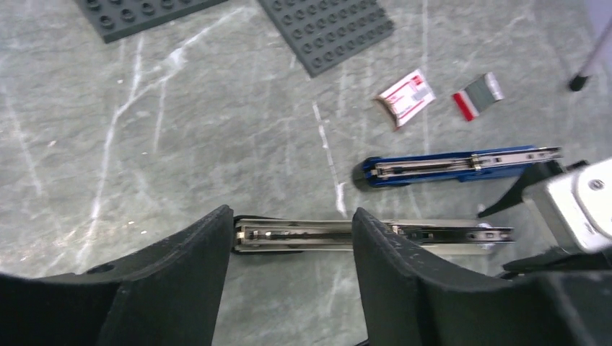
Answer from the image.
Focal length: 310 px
I wonder if the spot at 268,251 is further away from the camera than the spot at 455,163.
=> Nope
What is the distance between the spot at 268,251 and the spot at 360,148, measured point to point?
=> In the real scene, the spot at 268,251 and the spot at 360,148 are separated by 13.4 centimetres, point to point.
The spot at 455,163 is how far from the spot at 292,146?
=> The direct distance between the spot at 292,146 and the spot at 455,163 works out to 16.7 centimetres.
Would the spot at 360,148 be more than 50 centimetres from the camera in this shot?
=> Nope
Could you check which is nearer to the camera, the spot at 230,305 or the spot at 292,146?
=> Weighing the spot at 230,305 against the spot at 292,146 for camera distance, the nearer is the spot at 230,305.
